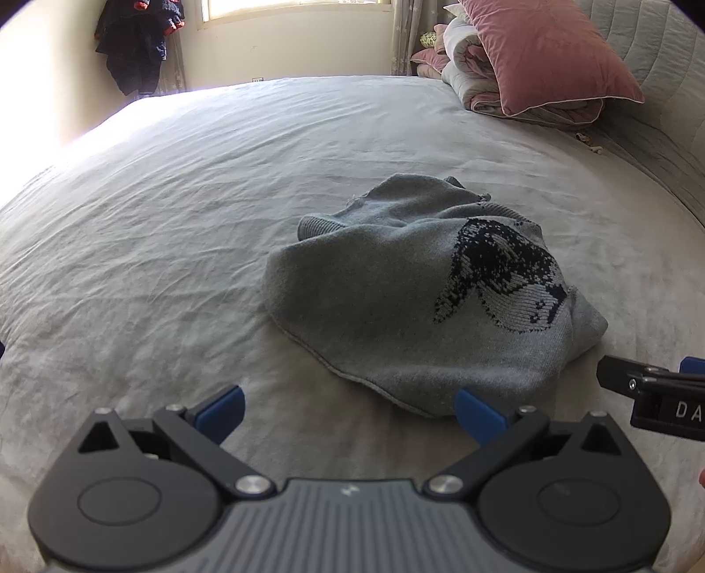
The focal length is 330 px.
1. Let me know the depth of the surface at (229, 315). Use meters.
0.264 m.
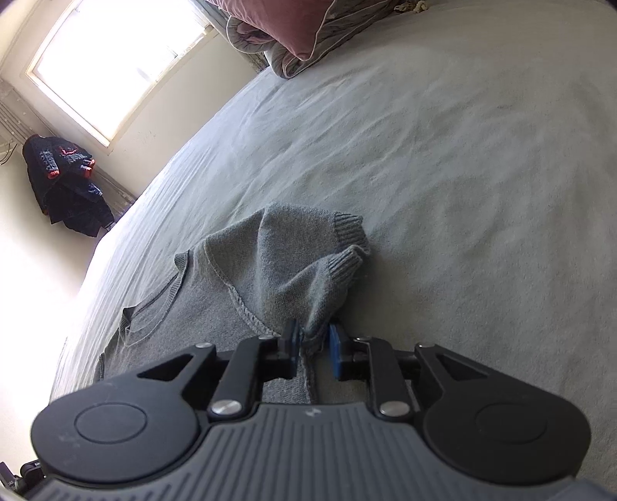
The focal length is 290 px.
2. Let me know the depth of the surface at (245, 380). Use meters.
0.068 m.
